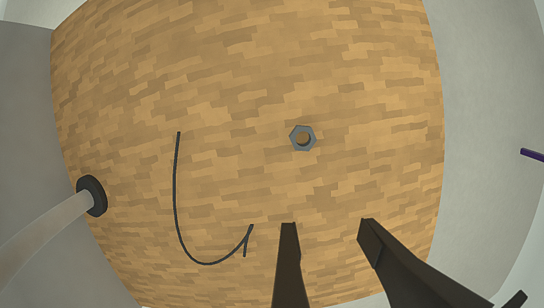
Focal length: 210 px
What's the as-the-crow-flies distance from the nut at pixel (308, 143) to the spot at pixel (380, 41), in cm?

19 centimeters

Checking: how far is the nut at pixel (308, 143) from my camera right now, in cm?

28 centimeters

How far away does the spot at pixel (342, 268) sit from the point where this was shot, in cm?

34 centimeters

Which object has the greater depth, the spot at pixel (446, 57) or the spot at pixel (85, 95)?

the spot at pixel (446, 57)

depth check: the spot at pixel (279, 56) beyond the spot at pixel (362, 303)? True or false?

false

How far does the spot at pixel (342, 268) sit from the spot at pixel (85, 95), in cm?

59 centimeters

